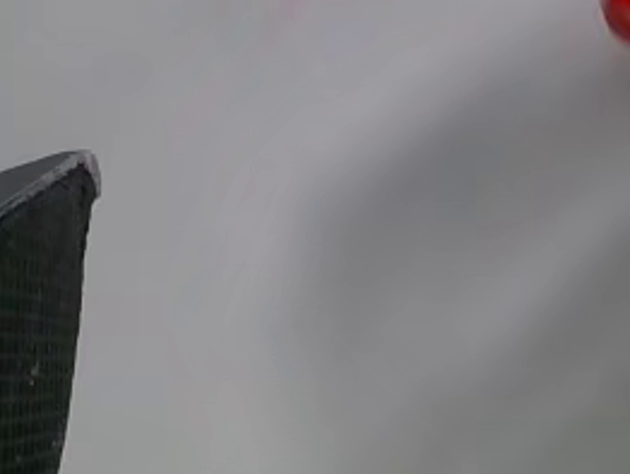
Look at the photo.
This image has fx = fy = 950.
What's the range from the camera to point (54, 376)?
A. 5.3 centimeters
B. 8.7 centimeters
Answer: B
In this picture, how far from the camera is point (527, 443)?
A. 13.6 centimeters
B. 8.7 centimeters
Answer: A
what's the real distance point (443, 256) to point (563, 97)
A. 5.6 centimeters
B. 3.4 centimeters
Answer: B
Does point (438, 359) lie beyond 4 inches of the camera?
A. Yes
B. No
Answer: A
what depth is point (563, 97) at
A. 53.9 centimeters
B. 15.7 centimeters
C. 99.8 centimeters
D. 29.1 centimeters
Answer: B
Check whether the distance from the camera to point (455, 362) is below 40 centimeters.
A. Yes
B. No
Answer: A
